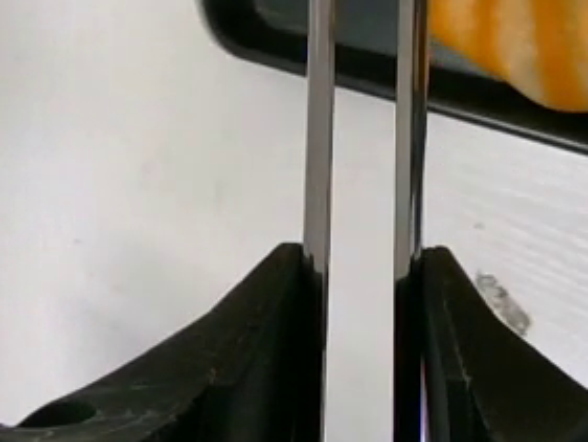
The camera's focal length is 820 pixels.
### If I'm looking through this camera, how far away is the surface at (258, 181), in inches? Just the number.
16.7

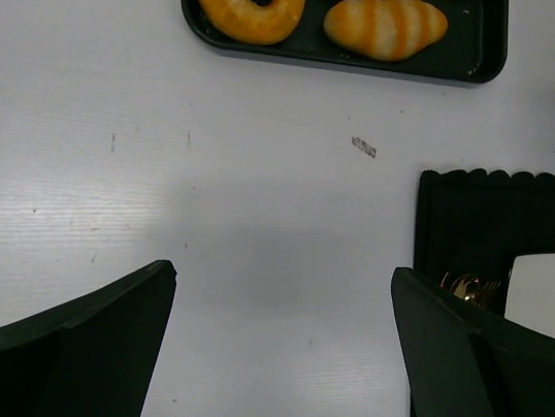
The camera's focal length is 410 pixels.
### If I'm looking through this camera, how far away is the surface at (442, 337), in inches? Just the number.
3.8

